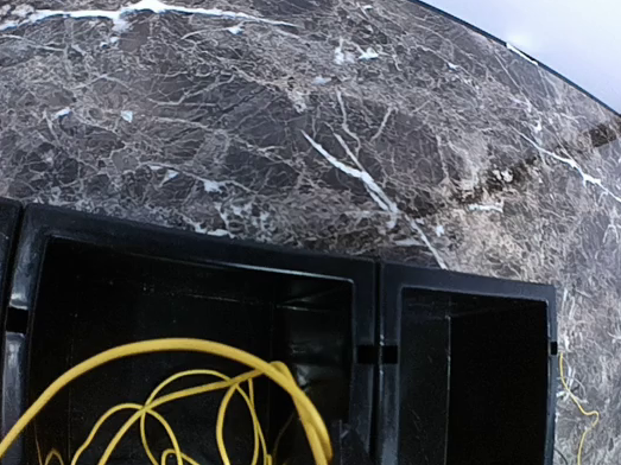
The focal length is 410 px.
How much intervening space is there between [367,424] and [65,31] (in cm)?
25.5

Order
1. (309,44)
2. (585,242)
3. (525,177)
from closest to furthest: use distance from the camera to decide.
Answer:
(309,44)
(525,177)
(585,242)

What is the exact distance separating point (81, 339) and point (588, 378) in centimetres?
42.3

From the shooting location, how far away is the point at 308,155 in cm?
24.1

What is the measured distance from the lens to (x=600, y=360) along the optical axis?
0.339 m

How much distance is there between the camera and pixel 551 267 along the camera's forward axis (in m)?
0.327

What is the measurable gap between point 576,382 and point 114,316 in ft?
1.258

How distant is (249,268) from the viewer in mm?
127

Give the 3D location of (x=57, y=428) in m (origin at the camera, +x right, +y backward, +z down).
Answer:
(-0.103, -0.130, 0.080)

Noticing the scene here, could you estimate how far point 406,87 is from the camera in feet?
0.969

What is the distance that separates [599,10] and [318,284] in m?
0.492

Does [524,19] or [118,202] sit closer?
[118,202]

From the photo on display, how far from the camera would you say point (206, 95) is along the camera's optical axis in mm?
221

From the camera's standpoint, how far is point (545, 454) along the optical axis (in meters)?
0.165

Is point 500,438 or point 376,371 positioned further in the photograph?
point 500,438

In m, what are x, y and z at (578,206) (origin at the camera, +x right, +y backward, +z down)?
(0.292, -0.378, -0.027)

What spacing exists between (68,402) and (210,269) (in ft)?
0.340

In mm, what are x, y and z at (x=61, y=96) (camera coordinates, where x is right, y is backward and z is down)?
(-135, -184, -73)

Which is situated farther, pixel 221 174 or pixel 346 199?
pixel 346 199

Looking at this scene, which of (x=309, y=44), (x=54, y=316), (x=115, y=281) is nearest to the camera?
(x=54, y=316)

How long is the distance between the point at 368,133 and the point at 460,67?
148 mm

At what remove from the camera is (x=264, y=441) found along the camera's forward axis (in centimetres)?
18.7

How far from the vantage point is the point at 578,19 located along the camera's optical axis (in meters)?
0.374
